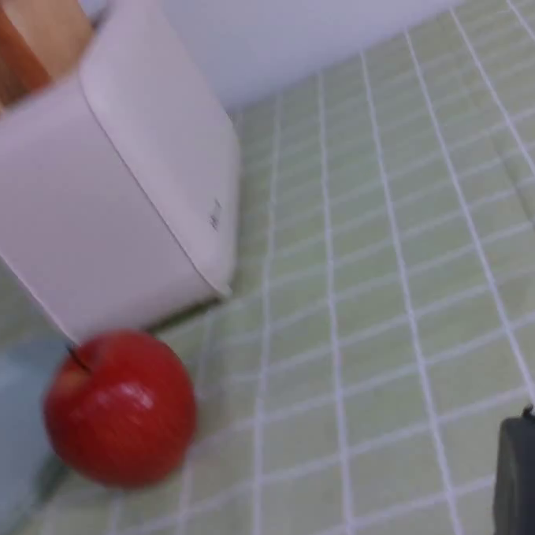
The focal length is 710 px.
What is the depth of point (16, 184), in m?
0.427
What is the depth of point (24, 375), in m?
0.555
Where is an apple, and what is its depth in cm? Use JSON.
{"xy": [120, 400], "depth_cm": 36.5}
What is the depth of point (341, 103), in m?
0.673
